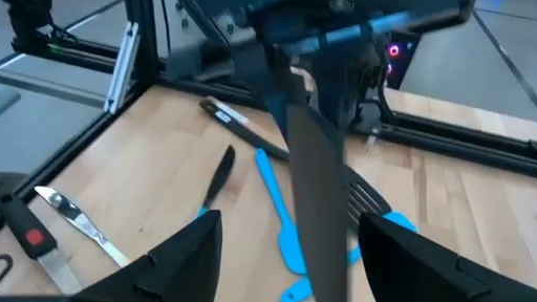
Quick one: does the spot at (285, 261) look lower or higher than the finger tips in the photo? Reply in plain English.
The spot at (285, 261) is lower in the photo.
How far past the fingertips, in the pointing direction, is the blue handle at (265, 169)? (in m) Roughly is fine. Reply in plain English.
In the gripper's forward direction, the gap from the tips to the blue handle at (265, 169) measures 0.35m.
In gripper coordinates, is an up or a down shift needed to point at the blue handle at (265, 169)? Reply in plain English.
To aim directly at the blue handle at (265, 169), the end effector must shift, in its own frame, down.
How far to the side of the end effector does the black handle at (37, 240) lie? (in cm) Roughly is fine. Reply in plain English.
Measured sideways from the fingers, the position of the black handle at (37, 240) is 24cm left.
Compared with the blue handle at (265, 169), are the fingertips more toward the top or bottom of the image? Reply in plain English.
The fingertips are nearer the bottom of the image than the blue handle at (265, 169).
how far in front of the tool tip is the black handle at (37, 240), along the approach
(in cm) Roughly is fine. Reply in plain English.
The black handle at (37, 240) lies ahead of the gripper tips, along the gripper axis, by 19cm.
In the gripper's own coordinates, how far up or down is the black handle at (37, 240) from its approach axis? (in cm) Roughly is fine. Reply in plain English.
The gripper's vertical error to the black handle at (37, 240), expressed in its own frame, is 13cm down.
